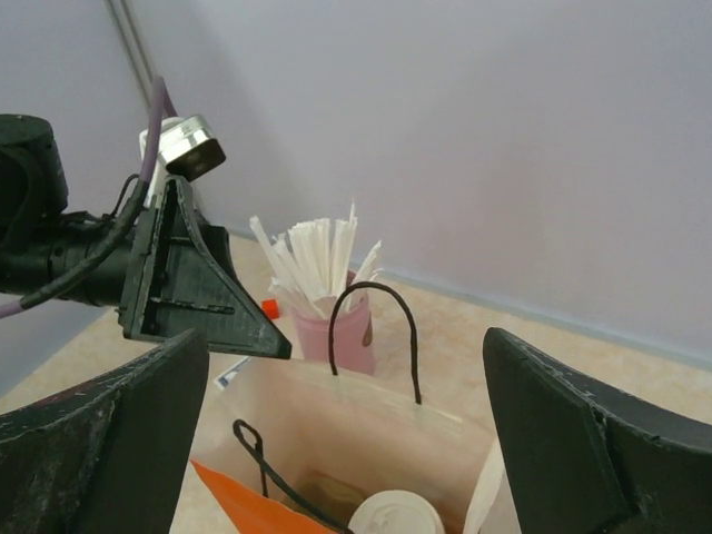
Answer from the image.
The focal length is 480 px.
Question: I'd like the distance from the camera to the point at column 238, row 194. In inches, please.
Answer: Approx. 39.5 inches.

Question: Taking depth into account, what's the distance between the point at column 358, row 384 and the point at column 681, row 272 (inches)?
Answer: Approx. 20.0 inches.

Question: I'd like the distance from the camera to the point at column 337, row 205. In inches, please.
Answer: Approx. 34.8 inches.

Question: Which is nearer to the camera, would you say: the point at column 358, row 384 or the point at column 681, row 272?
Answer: The point at column 358, row 384.

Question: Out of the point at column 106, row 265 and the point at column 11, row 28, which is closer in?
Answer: The point at column 106, row 265.

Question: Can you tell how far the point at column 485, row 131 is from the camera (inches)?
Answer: Approx. 26.1 inches.

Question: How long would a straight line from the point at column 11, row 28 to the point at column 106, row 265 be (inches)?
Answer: Approx. 25.2 inches.

